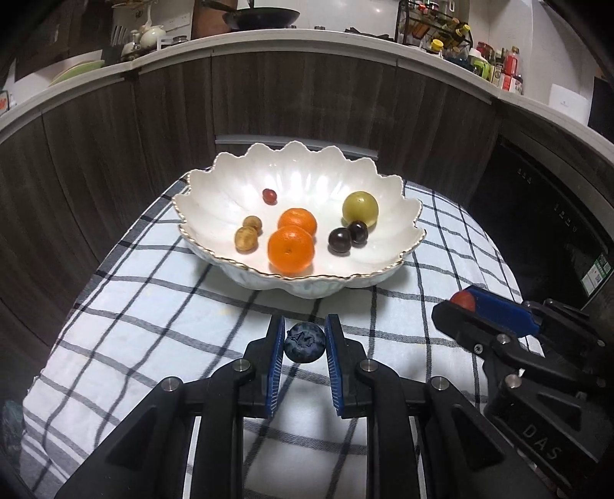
> To place the white scalloped bowl at [306, 179] at the checked cloth at [156, 312], which direction across the image would it travel, left or right?
Left.
> In the photo, does the green fruit at [361, 207] lie right or left of the checked cloth at [156, 312]?
Right.
> relative to the camera, is the checked cloth at [156, 312] farther or closer than the white scalloped bowl at [306, 179]?
Closer.
> Assess: is the green fruit at [361, 207] narrow enough for a finger spread of 9 cm? Yes or no?
Yes.
> Which way, left or right, should the checked cloth at [156, 312] be dragged across the image to reach the small red fruit at [269, 196]?
Right.
